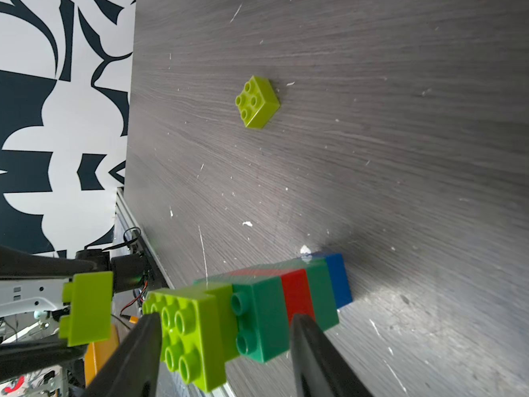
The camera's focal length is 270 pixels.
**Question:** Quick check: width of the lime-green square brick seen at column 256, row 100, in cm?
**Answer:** 4 centimetres

